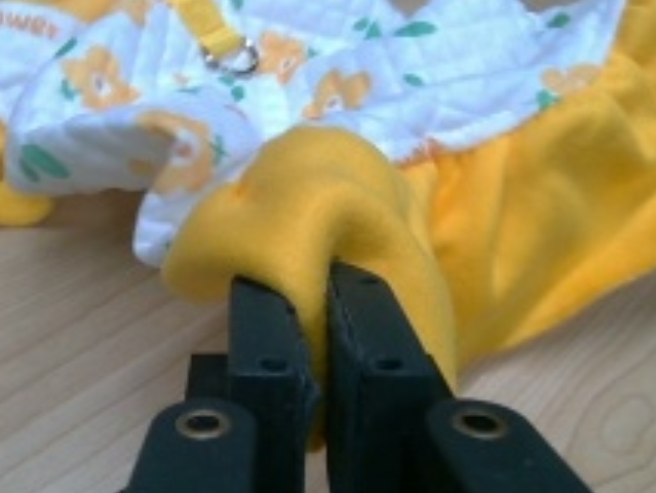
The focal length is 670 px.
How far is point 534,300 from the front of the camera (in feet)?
0.688

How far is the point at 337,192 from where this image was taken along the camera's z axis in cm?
11.4

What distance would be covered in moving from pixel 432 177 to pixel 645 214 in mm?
72

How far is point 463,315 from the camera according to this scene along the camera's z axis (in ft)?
0.622

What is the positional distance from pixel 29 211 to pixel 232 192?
0.126 metres

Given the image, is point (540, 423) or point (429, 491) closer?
point (429, 491)

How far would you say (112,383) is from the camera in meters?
0.186

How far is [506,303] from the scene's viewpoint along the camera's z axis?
19.9 centimetres

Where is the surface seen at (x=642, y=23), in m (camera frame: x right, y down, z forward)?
(0.090, -0.064, 0.211)

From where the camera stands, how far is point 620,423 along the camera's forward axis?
211mm

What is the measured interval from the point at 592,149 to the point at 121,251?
0.473 feet

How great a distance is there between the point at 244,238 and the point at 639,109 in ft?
0.492

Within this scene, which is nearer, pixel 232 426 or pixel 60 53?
pixel 232 426

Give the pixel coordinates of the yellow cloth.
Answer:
(306, 204)

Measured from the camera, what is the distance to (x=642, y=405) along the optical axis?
0.713ft

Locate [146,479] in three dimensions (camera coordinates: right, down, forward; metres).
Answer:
(-0.017, 0.022, 0.061)

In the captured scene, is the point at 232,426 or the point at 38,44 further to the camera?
the point at 38,44

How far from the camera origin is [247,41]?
24.5 centimetres
